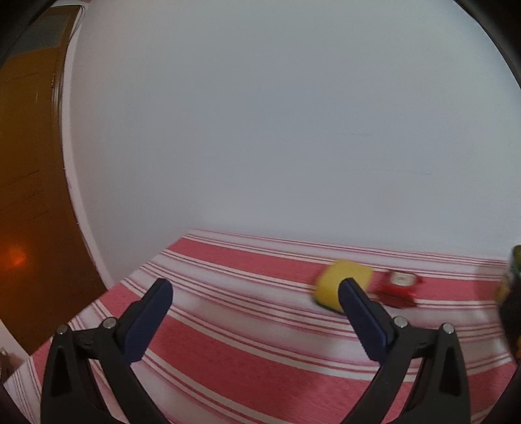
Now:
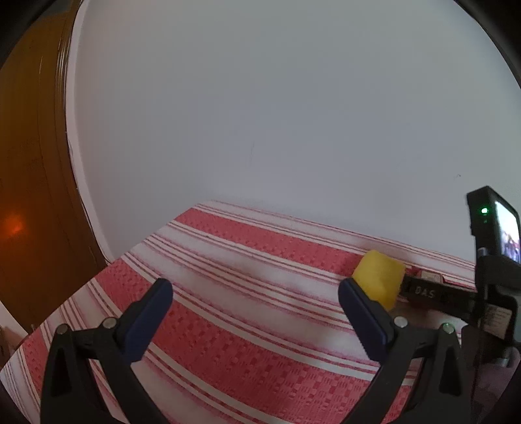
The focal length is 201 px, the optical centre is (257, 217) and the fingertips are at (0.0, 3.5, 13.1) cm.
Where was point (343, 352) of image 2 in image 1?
[338, 357]
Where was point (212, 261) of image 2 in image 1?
[202, 282]
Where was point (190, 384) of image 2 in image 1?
[192, 390]
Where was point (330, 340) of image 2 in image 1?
[325, 346]
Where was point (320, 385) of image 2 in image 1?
[319, 388]
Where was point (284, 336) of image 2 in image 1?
[279, 345]
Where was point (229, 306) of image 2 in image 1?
[223, 321]
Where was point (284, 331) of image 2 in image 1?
[279, 341]
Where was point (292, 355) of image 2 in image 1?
[289, 362]
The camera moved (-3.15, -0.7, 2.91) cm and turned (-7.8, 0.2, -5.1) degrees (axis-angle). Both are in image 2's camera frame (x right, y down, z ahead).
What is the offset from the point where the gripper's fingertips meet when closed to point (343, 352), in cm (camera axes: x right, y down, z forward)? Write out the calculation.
Same point in image 1: (338, 357)
Lens distortion: too large to triangulate
Depth ≈ 17.7 cm
Right of the camera ≈ 9.9 cm
Down from the camera ≈ 15.6 cm
Offset = (right, down, depth) - fingertips = (9.9, 15.6, 17.7) - (0.0, 3.5, 13.1) = (9.9, 12.1, 4.6) cm
Between the fingers? no
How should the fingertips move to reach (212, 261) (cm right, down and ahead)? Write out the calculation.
Same point in image 1: (202, 282)
Lens distortion: too large to triangulate
Depth ≈ 30.6 cm
Right of the camera ≈ -7.1 cm
Down from the camera ≈ 7.0 cm
Offset = (right, down, depth) - fingertips = (-7.1, 7.0, 30.6) - (0.0, 3.5, 13.1) = (-7.1, 3.5, 17.5) cm
Between the fingers? no
